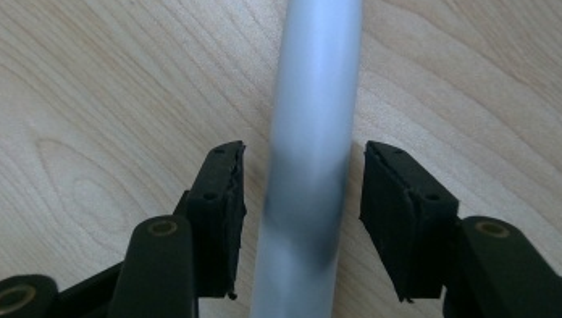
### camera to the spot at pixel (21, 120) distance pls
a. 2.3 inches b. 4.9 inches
b.

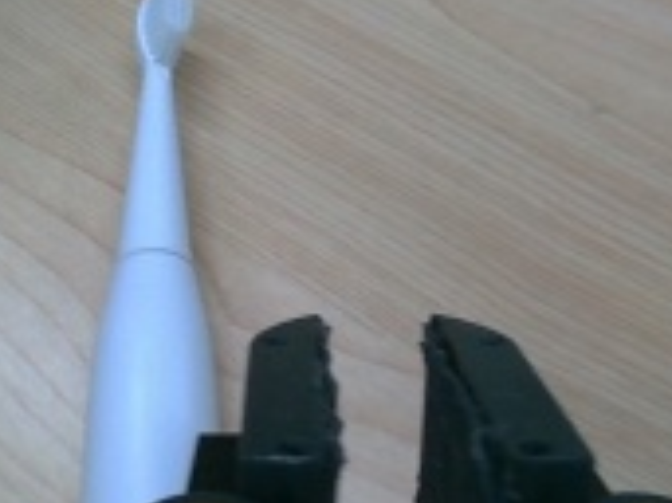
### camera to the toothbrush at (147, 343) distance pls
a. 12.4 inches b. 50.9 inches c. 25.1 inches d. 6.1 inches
d.

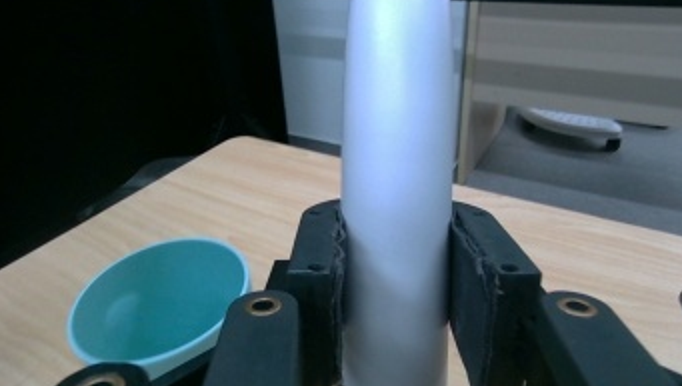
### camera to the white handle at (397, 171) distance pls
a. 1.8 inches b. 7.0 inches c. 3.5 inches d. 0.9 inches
c.

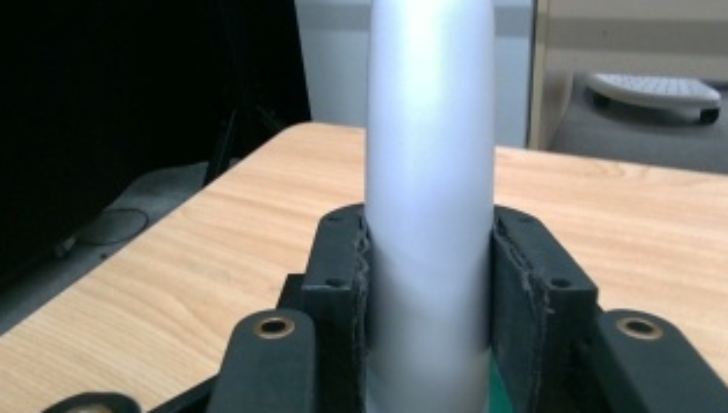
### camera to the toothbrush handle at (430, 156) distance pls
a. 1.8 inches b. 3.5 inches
b.

